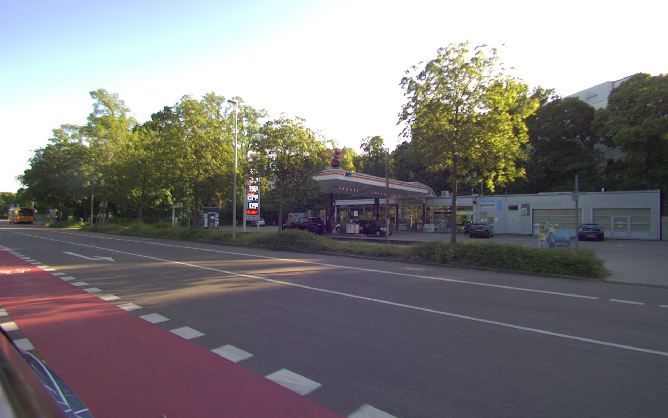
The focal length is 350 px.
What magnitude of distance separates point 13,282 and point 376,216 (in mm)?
33535

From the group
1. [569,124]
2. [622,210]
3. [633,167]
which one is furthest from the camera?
[569,124]

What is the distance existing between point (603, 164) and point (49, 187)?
274 ft

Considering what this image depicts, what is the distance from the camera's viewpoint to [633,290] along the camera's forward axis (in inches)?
310

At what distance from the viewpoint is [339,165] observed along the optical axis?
28.6 metres

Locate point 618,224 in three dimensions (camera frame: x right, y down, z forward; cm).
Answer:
(2517, 134, 3116)

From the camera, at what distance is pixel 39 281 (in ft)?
26.2

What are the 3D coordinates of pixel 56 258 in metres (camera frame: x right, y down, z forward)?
(-10.09, 1.75, 12.49)

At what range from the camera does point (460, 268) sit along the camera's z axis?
11674mm

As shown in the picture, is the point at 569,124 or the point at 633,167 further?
the point at 569,124

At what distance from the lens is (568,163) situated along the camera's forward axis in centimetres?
4857

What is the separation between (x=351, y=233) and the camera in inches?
1223

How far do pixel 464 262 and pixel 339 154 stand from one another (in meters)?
18.3

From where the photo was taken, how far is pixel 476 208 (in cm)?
3886

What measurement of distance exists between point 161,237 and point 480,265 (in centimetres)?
2400

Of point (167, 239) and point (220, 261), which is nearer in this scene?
point (220, 261)

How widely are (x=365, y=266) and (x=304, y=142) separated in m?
8.53

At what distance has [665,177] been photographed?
41.0 metres

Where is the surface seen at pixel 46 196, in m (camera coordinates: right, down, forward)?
(-42.18, -1.79, 50.34)

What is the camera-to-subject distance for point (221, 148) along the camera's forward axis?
83.4ft

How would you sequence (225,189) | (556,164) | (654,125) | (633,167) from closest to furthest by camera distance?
(225,189) < (654,125) < (633,167) < (556,164)

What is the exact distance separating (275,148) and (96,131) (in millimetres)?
43317
